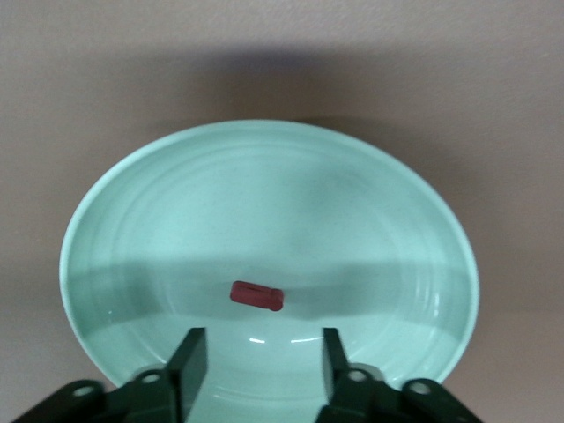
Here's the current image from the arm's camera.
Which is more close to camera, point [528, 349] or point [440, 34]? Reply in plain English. Point [440, 34] is closest.
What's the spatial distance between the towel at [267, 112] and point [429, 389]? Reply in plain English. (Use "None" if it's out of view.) None
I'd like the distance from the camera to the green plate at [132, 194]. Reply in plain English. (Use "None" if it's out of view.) Depth: 148 millimetres.
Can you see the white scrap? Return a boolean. false
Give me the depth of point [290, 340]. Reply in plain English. I'd say 197 millimetres.
